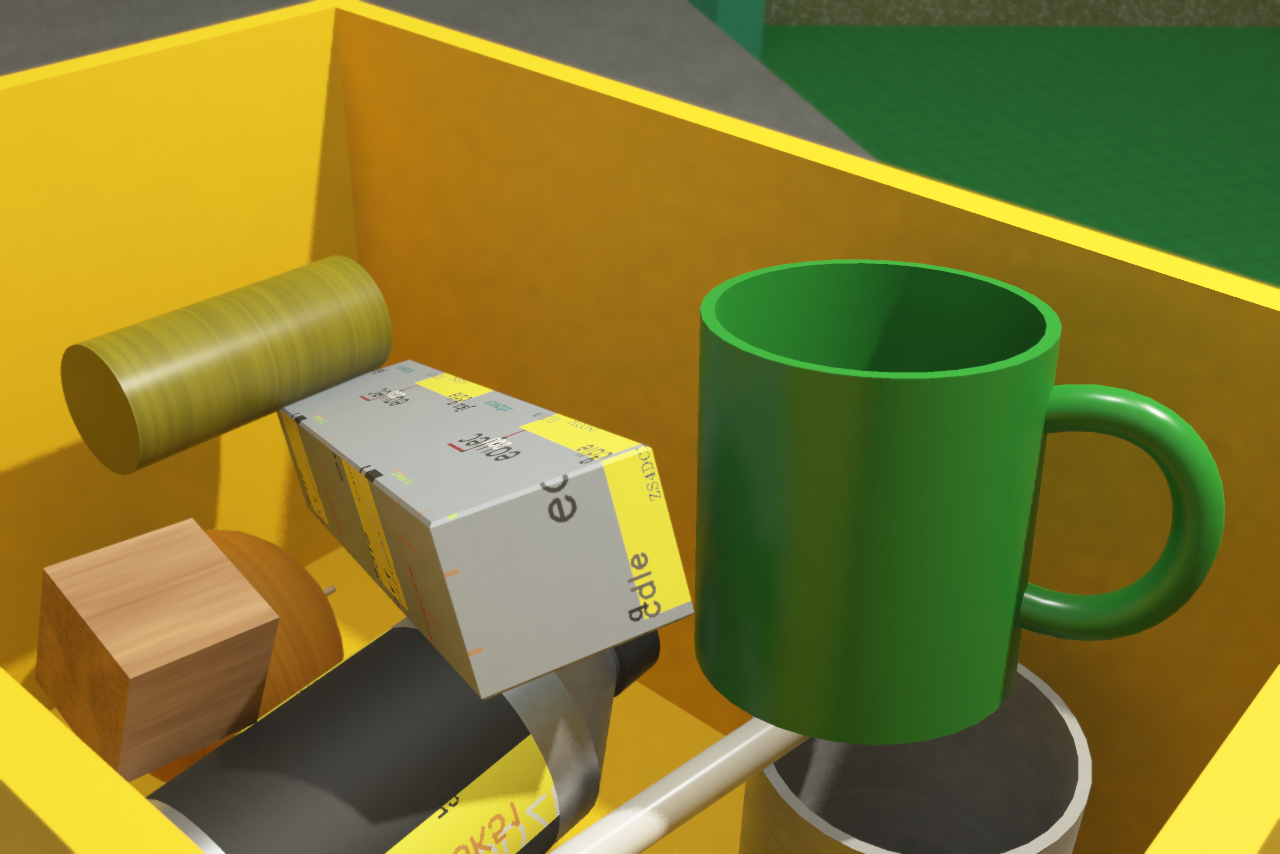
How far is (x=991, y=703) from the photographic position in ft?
0.998

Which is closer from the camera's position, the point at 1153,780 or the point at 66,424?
the point at 1153,780

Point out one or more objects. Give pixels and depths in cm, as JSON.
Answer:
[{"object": "cube", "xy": [153, 647], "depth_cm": 26.6}, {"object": "cylinder", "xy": [223, 362], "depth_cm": 39.4}]

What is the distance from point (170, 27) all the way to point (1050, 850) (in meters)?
1.075

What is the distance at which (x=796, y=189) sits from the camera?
0.374 meters

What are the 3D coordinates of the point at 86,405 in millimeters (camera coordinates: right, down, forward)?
(-155, -6, 392)

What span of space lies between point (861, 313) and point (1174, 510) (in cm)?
8.6

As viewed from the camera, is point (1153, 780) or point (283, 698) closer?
point (1153, 780)

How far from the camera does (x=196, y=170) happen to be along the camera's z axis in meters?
0.455

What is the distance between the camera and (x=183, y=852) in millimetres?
170

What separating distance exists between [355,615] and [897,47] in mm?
2991

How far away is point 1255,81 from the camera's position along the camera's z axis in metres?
3.137

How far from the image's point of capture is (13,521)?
1.481 ft

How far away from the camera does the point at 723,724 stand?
0.488 meters

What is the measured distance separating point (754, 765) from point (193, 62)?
0.920ft

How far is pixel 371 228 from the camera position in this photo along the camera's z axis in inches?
20.06

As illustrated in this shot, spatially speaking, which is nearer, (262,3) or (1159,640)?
(1159,640)

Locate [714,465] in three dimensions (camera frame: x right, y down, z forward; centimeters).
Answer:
(1.6, 0.8, 29.5)
